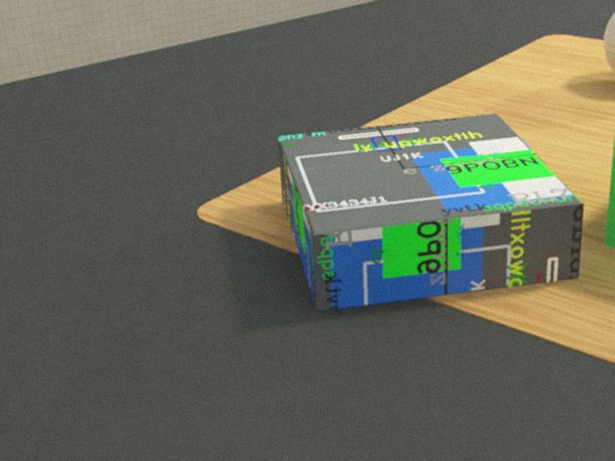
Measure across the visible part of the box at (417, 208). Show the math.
True size ≈ 14.4 cm
Opposite edges: (290, 224), (570, 189)
Size in pixels = √((570 − 290)² + (224 − 189)²) = 282 px
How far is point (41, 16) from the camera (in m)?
2.890
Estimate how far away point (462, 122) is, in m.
0.571
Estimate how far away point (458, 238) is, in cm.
46.8
